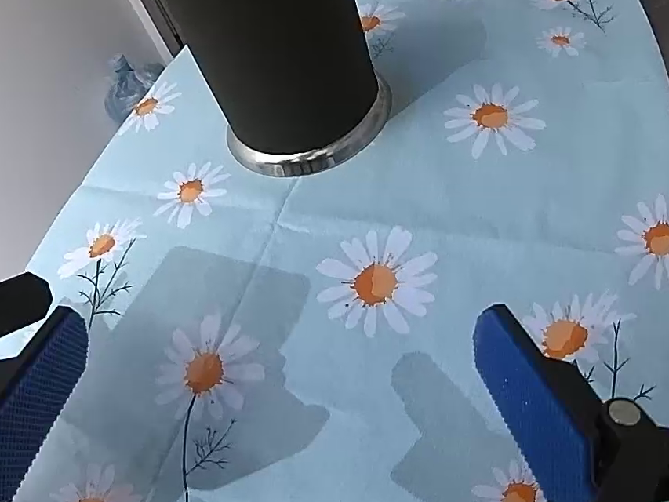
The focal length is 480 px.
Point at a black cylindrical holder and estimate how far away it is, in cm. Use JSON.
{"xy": [263, 29], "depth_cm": 24.2}
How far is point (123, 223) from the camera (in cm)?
33.4
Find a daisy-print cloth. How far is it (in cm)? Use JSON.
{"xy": [438, 207], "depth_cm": 25.6}
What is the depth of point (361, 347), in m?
0.219
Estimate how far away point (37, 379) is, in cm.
8.6
